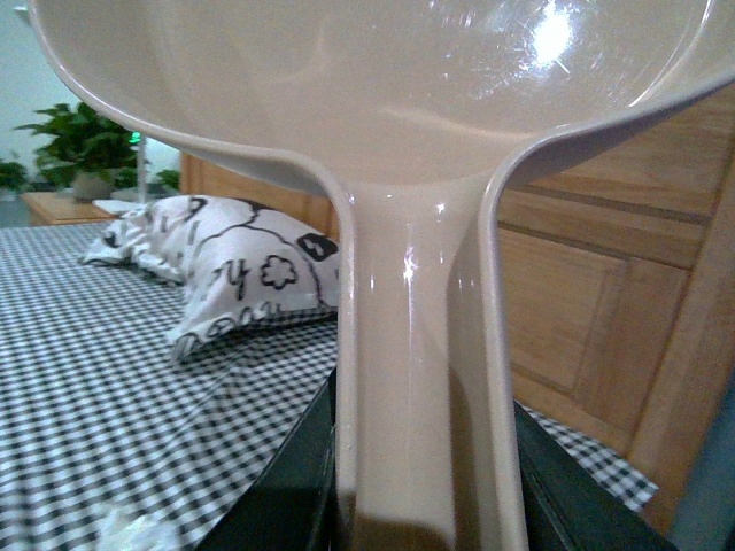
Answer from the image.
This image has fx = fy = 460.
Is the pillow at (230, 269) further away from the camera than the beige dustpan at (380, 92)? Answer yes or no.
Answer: yes
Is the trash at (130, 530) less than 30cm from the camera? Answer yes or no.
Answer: no
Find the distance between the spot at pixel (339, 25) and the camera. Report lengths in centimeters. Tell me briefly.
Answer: Measured from the camera, the spot at pixel (339, 25) is 17cm away.
